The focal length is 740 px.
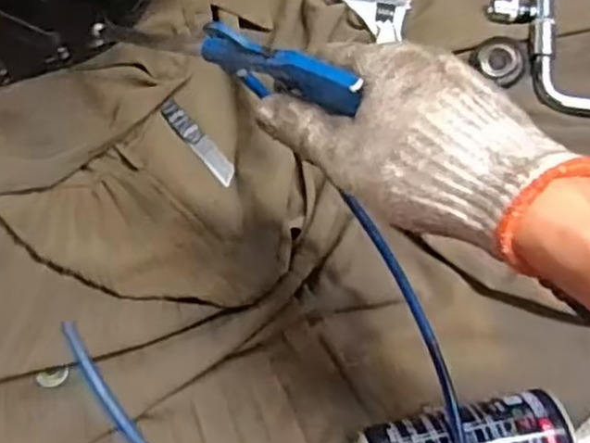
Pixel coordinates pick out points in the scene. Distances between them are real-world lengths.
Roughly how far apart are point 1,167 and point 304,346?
30.2 cm

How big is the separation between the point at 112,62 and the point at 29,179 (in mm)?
129

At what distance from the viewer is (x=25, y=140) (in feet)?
2.067

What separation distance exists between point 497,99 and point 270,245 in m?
0.288

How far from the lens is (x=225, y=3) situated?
26.92 inches

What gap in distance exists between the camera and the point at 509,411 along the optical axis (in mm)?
578

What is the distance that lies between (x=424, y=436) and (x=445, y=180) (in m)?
0.292

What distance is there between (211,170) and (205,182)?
0.013m

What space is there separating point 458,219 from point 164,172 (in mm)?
368

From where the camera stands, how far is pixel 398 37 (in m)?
0.695

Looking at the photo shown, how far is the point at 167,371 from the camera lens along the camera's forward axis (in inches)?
23.39

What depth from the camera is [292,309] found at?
2.013 ft

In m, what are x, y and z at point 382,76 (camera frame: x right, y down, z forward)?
(0.041, -0.069, 0.354)

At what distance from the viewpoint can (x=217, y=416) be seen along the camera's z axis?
608mm

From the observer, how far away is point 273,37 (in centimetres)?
69.3

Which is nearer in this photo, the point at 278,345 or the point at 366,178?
the point at 366,178

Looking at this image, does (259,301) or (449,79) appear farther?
(259,301)

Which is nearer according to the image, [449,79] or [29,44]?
[449,79]

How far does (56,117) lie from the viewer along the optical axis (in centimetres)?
63.4

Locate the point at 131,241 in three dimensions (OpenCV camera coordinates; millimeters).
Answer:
(-139, 17, 622)

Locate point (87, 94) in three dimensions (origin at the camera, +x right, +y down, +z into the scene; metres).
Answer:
(-0.185, -0.113, 0.639)
